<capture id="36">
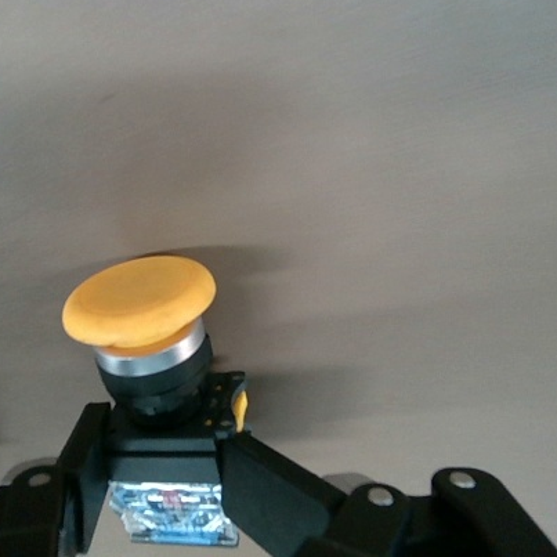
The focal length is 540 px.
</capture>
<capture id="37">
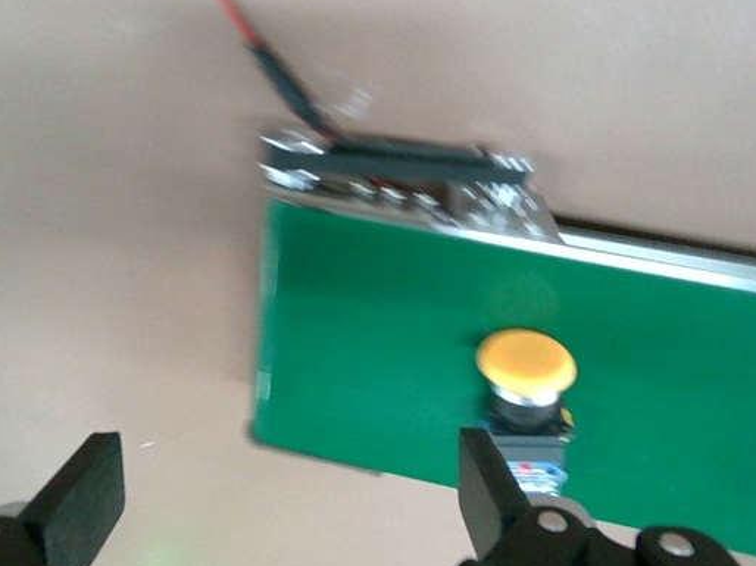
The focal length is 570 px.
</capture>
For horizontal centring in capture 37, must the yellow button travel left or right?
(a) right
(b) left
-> b
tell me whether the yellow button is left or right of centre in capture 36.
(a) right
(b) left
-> b
